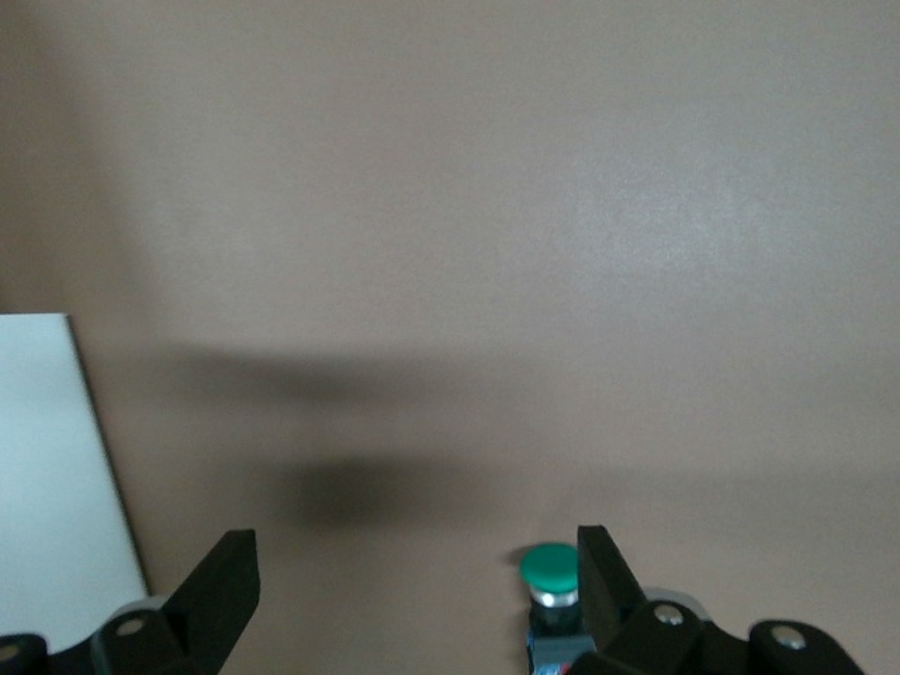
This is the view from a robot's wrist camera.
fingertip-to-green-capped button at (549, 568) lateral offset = 63 millimeters to the right.
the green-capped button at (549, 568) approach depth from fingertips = 117 millimeters.
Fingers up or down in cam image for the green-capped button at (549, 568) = Down.
